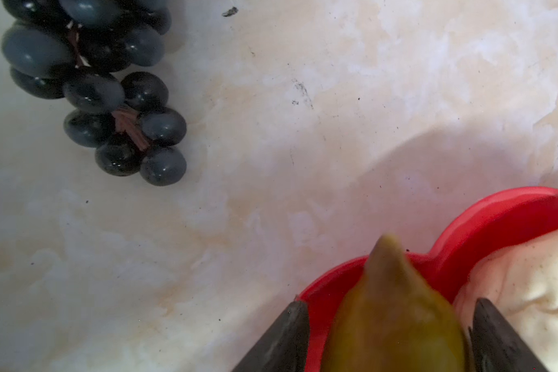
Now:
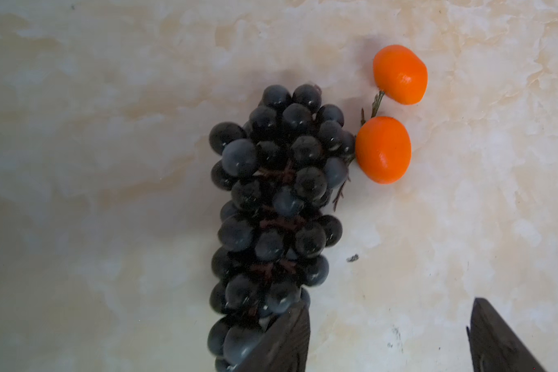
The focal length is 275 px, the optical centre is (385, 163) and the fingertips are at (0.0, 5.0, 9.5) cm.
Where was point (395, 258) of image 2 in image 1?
[287, 5]
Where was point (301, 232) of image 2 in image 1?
out of view
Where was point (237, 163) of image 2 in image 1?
out of view
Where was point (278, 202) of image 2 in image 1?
out of view
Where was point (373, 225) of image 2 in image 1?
out of view
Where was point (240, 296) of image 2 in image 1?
[24, 1]
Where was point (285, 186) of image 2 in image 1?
out of view
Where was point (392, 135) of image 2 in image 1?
out of view
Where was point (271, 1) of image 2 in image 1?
out of view
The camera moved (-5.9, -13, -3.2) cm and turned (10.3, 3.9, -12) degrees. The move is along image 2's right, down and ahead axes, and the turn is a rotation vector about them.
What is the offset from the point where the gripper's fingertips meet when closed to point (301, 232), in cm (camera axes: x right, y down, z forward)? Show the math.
Same point in image 1: out of view, so can't triangulate
Depth by eye: about 14.5 cm
Right of the camera: about -4.4 cm
Down from the camera: about 3.4 cm
Offset = (right, down, depth) - fingertips = (-4.4, 3.4, 14.5) - (0.0, 5.0, 9.5) = (-4.4, -1.6, 5.0) cm
Between the fingers? no
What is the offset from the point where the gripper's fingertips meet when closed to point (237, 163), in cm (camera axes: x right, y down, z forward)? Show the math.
Same point in image 1: out of view, so can't triangulate
Depth by eye: about 13.7 cm
Right of the camera = (x - centre x) * depth / focal length = (237 - 385) * 13.7 / 275 = -7.4 cm
Down from the camera = (y - centre y) * depth / focal length = (163 - 163) * 13.7 / 275 = 0.0 cm
Offset = (right, down, depth) - fingertips = (-7.4, 0.0, 13.7) - (0.0, 5.0, 9.5) = (-7.4, -5.0, 4.2) cm
Between the fingers? no
